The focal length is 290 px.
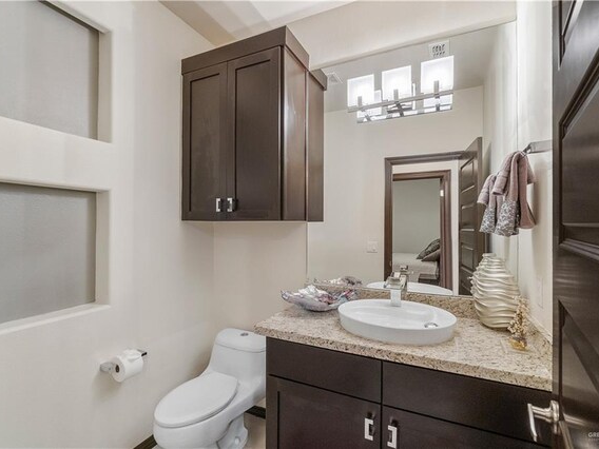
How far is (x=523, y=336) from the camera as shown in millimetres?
1058

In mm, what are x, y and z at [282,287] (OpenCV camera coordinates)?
(-116, 439, 2007)

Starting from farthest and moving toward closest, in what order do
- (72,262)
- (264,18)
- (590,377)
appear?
(264,18)
(72,262)
(590,377)

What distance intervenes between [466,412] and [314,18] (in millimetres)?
2250

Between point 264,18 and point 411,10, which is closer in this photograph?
point 411,10

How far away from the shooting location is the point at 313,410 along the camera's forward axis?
4.01 feet

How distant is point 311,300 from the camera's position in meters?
1.52

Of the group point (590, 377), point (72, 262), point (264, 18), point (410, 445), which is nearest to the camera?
point (590, 377)

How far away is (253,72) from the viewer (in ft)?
5.52

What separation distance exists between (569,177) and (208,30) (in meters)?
2.38

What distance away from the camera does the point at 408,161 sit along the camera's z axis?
1.63 metres

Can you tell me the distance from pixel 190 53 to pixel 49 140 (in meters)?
1.18

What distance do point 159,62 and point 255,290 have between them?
1638mm

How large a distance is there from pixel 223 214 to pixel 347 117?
0.99 m

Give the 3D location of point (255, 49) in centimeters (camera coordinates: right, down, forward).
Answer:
(-25, -101, 167)

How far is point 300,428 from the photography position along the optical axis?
4.13 feet

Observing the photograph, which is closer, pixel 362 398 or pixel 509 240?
pixel 362 398

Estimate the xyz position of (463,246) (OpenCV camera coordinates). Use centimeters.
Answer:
(90, 12, 154)

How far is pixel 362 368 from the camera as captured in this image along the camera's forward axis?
3.67 feet

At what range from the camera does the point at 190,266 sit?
2104 mm

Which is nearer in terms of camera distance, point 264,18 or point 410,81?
point 410,81

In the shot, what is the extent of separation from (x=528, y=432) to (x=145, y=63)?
2.48 metres

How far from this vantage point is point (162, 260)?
1.90 m
